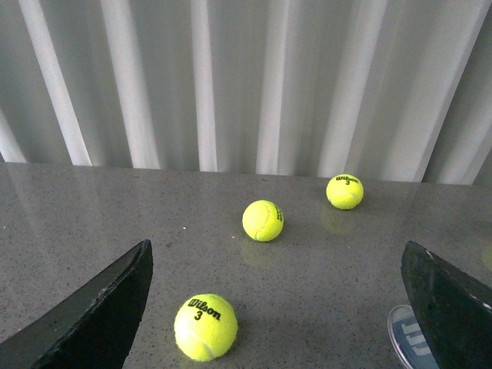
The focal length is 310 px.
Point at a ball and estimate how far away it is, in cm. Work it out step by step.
Location: (205, 323)
Edge pixels: (174, 327), (237, 327)
Apparent size = 237 − 174 = 63 px
True size ≈ 6.6 cm
Distance = focal length × true size ÷ apparent size = 310 × 6.6 ÷ 63 = 32.5 cm
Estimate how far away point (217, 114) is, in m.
0.630
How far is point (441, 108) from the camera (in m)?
0.607
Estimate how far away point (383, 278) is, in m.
0.456
